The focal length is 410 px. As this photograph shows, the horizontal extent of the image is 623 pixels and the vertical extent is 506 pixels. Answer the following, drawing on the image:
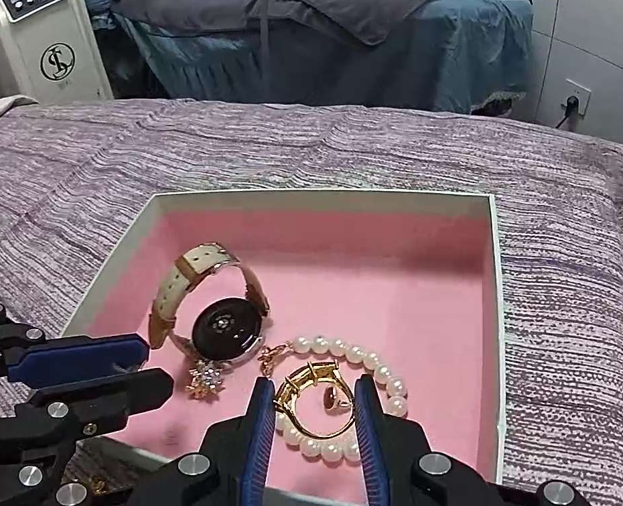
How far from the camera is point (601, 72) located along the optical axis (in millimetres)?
871

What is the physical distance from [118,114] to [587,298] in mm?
526

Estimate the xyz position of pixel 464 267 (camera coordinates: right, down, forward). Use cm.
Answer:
(8.4, 0.7, 21.4)

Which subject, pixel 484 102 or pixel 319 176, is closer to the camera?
pixel 319 176

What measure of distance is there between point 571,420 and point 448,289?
0.095 m

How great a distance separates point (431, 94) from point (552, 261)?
649mm

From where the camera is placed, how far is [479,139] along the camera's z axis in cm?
30.8

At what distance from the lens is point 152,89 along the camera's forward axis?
1.624m

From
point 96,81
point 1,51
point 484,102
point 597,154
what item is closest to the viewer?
point 597,154

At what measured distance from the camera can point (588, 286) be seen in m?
0.187

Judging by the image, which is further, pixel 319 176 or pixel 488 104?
pixel 488 104

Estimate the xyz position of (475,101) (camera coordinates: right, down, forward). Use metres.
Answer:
(0.361, -0.340, 0.817)

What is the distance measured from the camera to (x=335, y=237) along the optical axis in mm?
231

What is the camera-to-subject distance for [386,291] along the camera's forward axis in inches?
8.57

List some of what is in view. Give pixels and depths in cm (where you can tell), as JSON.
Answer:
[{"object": "gold ring", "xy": [308, 407]}, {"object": "box", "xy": [497, 300], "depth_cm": 14.4}]

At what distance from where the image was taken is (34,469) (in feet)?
0.257

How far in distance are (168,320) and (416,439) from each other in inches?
4.84

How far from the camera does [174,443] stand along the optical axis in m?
0.177
